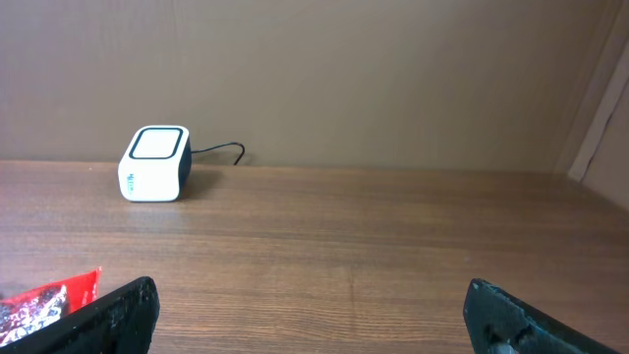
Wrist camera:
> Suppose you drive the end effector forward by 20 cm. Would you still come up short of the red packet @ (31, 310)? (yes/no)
No.
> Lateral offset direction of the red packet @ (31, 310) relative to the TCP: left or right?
Left.
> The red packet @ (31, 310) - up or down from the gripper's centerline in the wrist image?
Down.
